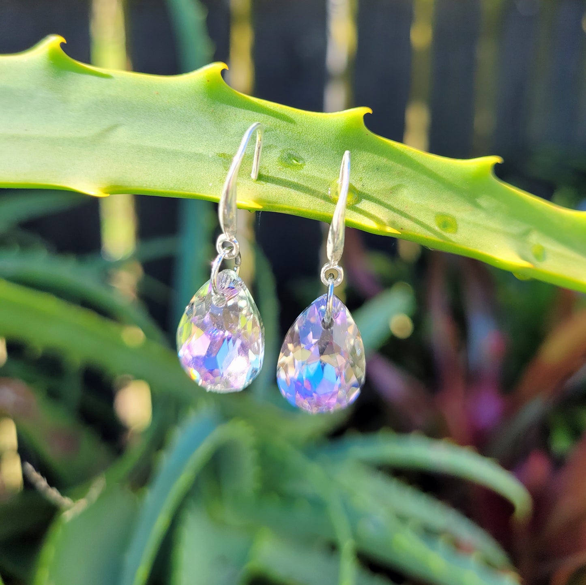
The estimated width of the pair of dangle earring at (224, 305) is 1 centimeter.
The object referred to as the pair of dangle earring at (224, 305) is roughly 4 centimeters long.
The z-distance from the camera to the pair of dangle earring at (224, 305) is 11 centimeters.
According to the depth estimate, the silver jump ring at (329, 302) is 11 centimeters from the camera.
